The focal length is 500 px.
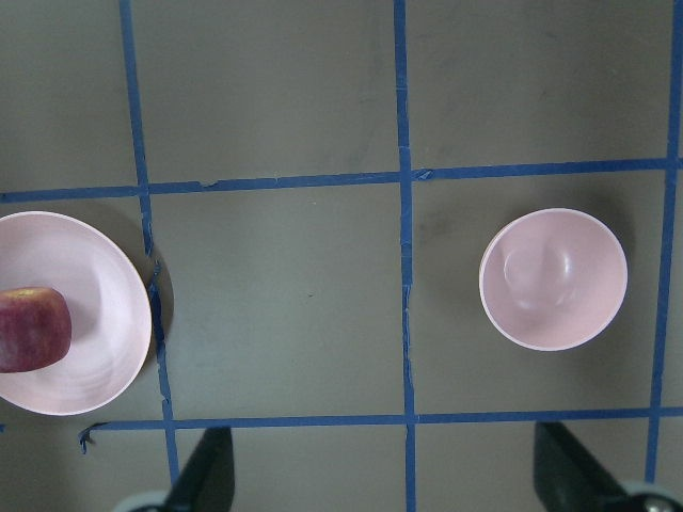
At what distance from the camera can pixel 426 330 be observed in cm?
46.8

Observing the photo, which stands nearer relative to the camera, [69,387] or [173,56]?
[173,56]

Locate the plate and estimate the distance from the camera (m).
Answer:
[91, 363], 0.480 m

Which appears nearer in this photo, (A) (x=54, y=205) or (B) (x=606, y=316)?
(B) (x=606, y=316)

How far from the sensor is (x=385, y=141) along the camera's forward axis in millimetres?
438

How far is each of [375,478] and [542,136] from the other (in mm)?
363

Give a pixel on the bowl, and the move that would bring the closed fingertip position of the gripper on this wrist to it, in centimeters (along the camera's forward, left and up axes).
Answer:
(553, 280), offset (28.7, -17.8, 3.8)

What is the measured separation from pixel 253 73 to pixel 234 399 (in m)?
0.307

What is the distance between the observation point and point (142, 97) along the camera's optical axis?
1.443 feet

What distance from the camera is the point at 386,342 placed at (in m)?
0.471

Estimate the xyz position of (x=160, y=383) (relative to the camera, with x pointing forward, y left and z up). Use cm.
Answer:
(48.7, 17.9, -12.4)

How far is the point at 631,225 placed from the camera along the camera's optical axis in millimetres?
443

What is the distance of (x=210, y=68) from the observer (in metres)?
0.433

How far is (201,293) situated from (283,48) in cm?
23.4

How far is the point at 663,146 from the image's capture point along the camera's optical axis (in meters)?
0.429

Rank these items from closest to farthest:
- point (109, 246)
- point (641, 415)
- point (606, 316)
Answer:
point (606, 316)
point (109, 246)
point (641, 415)

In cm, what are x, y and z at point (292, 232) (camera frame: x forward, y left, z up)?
(45.5, 4.6, 2.4)

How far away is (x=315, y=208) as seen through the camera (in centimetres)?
45.1

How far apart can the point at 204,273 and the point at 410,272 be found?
0.631 feet
